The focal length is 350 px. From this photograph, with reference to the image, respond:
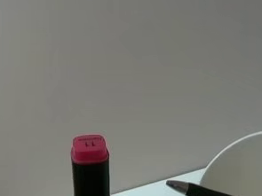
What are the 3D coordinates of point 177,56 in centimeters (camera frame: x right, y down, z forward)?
(4.9, -4.5, 39.2)

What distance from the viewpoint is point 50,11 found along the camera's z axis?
0.398 m

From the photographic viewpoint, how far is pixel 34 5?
1.309 feet

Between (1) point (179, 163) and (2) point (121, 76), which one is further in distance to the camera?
(1) point (179, 163)

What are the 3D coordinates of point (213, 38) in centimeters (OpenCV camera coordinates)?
(8.1, -5.9, 36.5)

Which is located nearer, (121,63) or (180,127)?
(121,63)

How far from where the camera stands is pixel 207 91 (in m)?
0.413

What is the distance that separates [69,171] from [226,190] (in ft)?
1.237

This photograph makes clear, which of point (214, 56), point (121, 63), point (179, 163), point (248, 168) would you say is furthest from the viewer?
point (179, 163)

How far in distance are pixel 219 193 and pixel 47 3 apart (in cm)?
27.0

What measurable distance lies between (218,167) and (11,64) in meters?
0.318

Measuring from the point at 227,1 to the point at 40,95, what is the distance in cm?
28.9

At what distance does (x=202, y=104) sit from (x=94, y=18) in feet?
0.531

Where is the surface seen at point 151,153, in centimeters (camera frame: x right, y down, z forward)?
(2.8, 8.0, 51.6)

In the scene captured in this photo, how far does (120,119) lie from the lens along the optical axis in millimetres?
487

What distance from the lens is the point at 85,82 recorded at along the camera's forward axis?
460 mm

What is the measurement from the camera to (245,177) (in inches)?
11.59

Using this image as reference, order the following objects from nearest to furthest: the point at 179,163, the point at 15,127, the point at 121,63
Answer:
the point at 121,63, the point at 179,163, the point at 15,127

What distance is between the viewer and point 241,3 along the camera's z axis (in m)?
0.334

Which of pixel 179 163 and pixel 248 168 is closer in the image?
pixel 248 168

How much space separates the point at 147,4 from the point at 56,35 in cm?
12.2

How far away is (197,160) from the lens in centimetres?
49.6

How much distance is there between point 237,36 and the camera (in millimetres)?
357
